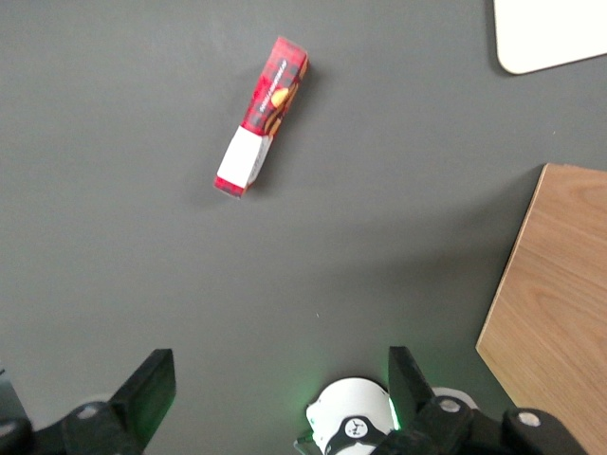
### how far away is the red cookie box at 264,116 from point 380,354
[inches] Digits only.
18.8

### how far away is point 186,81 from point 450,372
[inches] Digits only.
27.2

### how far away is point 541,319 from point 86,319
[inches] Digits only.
29.9

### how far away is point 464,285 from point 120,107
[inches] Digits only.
25.2

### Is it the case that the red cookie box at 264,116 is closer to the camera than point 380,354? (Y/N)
Y

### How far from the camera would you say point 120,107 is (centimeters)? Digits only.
56.7

